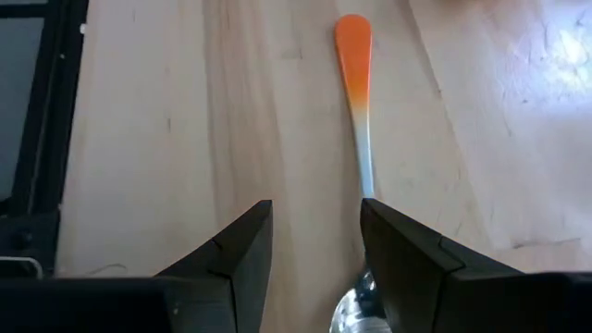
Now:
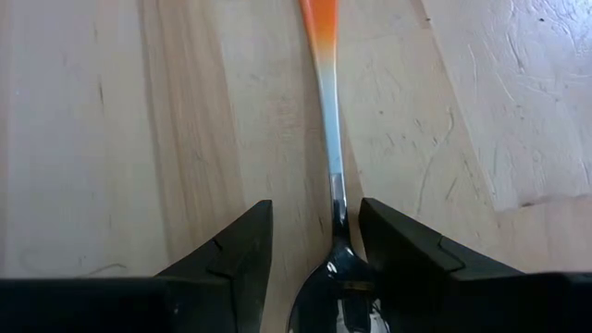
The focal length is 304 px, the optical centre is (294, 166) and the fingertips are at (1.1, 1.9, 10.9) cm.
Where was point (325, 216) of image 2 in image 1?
[358, 245]
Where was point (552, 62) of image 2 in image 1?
[534, 135]
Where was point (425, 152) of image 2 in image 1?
[437, 196]
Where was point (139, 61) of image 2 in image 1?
[204, 97]
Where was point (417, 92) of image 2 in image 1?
[432, 148]
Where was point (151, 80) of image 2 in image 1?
[213, 114]
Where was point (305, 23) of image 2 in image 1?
[343, 80]
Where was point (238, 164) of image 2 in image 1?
[286, 192]
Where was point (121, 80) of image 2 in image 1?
[189, 111]
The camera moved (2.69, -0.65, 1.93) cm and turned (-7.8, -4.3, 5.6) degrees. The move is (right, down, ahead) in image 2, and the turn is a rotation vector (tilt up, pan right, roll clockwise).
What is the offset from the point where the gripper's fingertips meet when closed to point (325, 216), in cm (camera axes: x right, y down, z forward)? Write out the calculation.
In image 1: (358, 245)
Lens distortion: small
Without the rotation = (358, 245) rotated by (7.8, 4.3, -5.6) degrees = (386, 196)
Shift in x = 386 - 325 = 61 px
Pixels from centre = 386 - 294 = 92 px
Depth = (focal length * move right - pixels from centre * move ahead) / shift = (304 * 2.69 - 92 * 1.93) / 61 = (817.76 - 177.56) / 61 = 640.2 / 61 = 10.5 cm
Right of the camera = (x - centre x) * depth / focal length = (325 - 294) * 10.5 / 304 = 1.1 cm
Down from the camera = (y - centre y) * depth / focal length = (216 - 166) * 10.5 / 304 = 1.7 cm
Offset = (right, down, depth) - fingertips = (1.1, 1.7, 10.5) - (1.1, 1.9, 10.9) = (0.0, -0.2, -0.4) cm
Would the fingertips close on that exact spot? yes
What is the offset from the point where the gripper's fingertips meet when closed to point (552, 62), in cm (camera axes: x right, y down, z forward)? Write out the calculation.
In image 1: (534, 135)
Lens distortion: small
Without the rotation = (534, 135) rotated by (7.8, 4.3, -5.6) degrees = (575, 62)
Shift in x = 575 - 552 = 23 px
Pixels from centre = 575 - 294 = 281 px
Depth = (focal length * move right - pixels from centre * move ahead) / shift = (304 * 2.69 - 281 * 1.93) / 23 = (817.76 - 542.33) / 23 = 275.43 / 23 = 12.0 cm
Right of the camera ~ 10.4 cm
Down from the camera ~ -4.2 cm
Offset = (right, down, depth) - fingertips = (10.4, -4.2, 12.0) - (1.1, 1.9, 10.9) = (9.3, -6.1, 1.1) cm
Would the fingertips close on that exact spot? no
